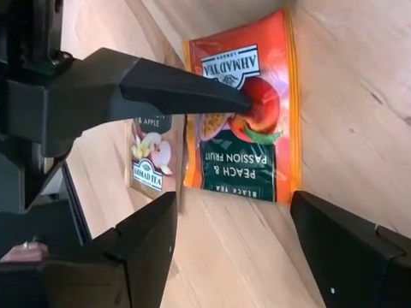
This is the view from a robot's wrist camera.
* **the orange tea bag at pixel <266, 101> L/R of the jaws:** right
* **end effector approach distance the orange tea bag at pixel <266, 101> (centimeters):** 2.0
